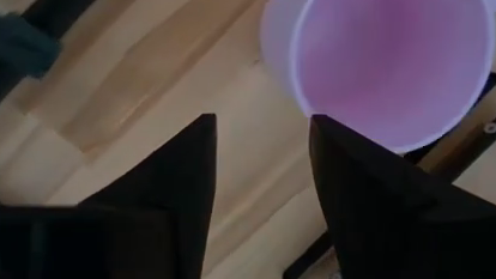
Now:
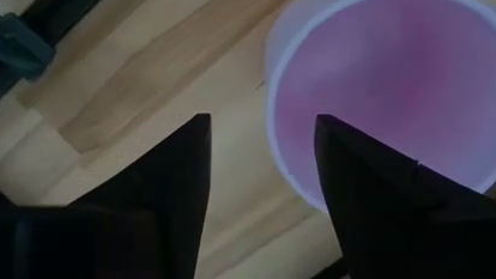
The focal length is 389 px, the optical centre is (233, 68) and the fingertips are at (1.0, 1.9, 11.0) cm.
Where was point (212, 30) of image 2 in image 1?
[206, 17]
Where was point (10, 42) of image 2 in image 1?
[14, 39]
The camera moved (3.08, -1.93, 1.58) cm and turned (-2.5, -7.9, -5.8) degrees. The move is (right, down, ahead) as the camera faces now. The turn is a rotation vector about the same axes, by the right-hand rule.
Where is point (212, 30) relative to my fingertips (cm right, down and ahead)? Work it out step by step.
Match in image 1: (206, 17)
Lens distortion: small
Without the rotation = (206, 17) rotated by (2.5, 7.9, 5.8) degrees = (266, 0)
Disparity in x = 266 - 212 = 54 px
Pixels from centre = 266 - 233 = 33 px
Depth = (focal length * move right - pixels from centre * move ahead) / disparity = (389 * 3.08 - 33 * 1.58) / 54 = (1198.12 - 52.14) / 54 = 1145.98 / 54 = 21.2 cm
Right of the camera = (x - centre x) * depth / focal length = (212 - 233) * 21.2 / 389 = -1.1 cm
Down from the camera = (y - centre y) * depth / focal length = (30 - 68) * 21.2 / 389 = -2.1 cm
From the fingertips = (right, down, depth) - fingertips = (-1.1, -2.1, 21.2) - (1.0, 1.9, 11.0) = (-2.1, -4.0, 10.2) cm
Is that point where the fingertips would close? no
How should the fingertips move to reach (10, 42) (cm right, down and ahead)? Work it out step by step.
Match in image 1: (14, 39)
Lens distortion: small
Without the rotation = (14, 39) rotated by (2.5, 7.9, 5.8) degrees = (83, 6)
Disparity in x = 83 - 10 = 73 px
Pixels from centre = 83 - 233 = -150 px
Depth = (focal length * move right - pixels from centre * move ahead) / disparity = (389 * 3.08 - (-150) * 1.58) / 73 = (1198.12 - (-237)) / 73 = 1435.12 / 73 = 19.7 cm
Right of the camera = (x - centre x) * depth / focal length = (10 - 233) * 19.7 / 389 = -11.3 cm
Down from the camera = (y - centre y) * depth / focal length = (42 - 68) * 19.7 / 389 = -1.3 cm
From the fingertips = (right, down, depth) - fingertips = (-11.3, -1.3, 19.7) - (1.0, 1.9, 11.0) = (-12.3, -3.2, 8.7) cm
Is that point where the fingertips would close? no
